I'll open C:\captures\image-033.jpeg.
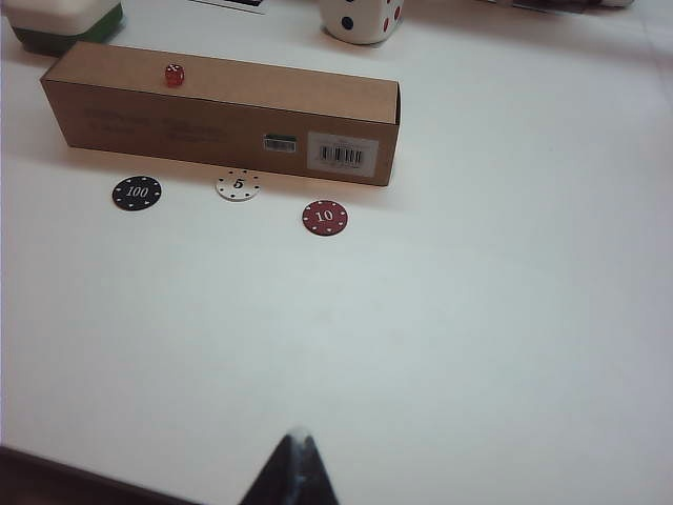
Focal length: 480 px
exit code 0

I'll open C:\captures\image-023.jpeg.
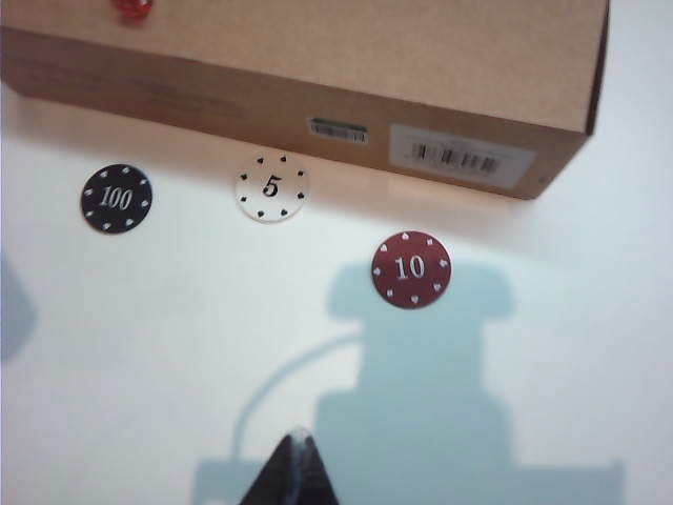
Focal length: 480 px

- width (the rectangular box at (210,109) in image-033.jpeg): 9.1 cm
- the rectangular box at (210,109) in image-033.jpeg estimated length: 29.2 cm
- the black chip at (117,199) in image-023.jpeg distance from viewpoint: 25.5 cm
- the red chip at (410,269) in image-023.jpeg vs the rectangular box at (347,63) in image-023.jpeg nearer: the rectangular box
